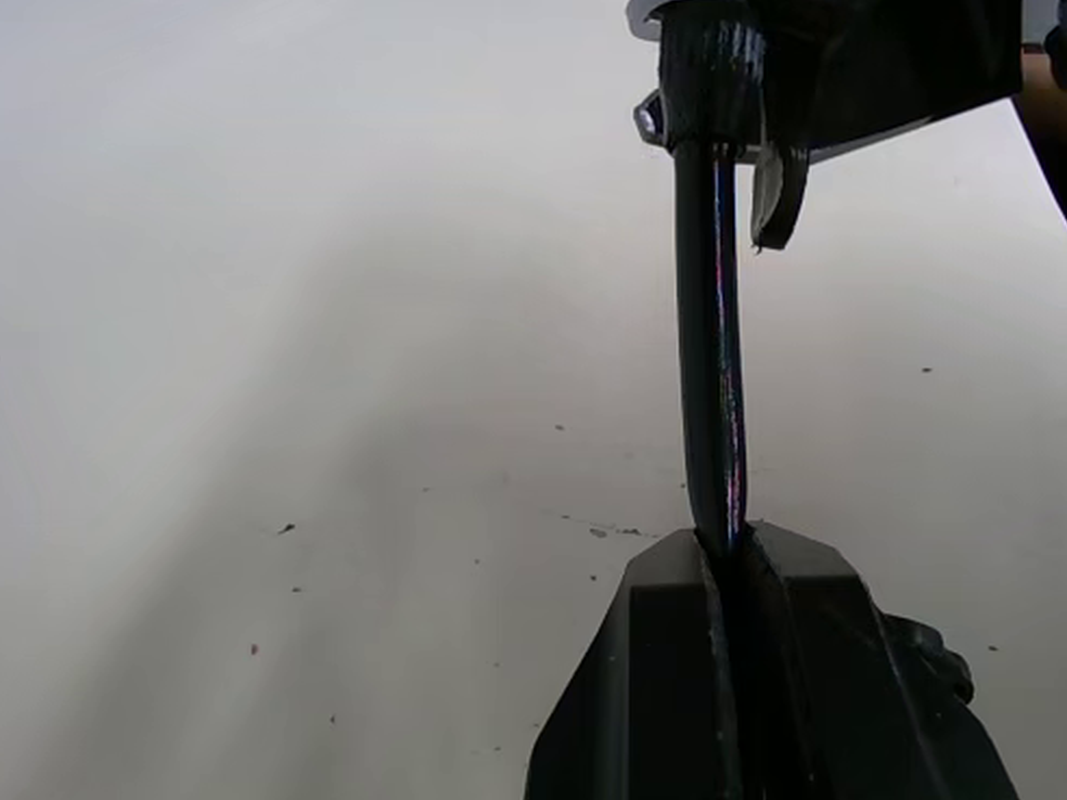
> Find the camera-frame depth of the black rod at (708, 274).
9.4 centimetres
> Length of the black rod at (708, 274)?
4.7 centimetres
